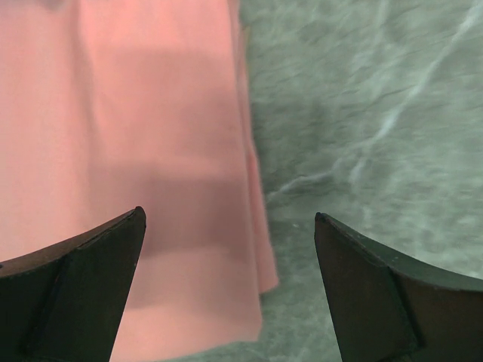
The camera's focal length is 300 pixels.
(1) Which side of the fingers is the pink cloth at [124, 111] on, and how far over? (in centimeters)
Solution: Left 6.6 centimeters.
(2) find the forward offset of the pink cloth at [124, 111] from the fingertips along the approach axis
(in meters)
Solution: Around 0.066 meters.
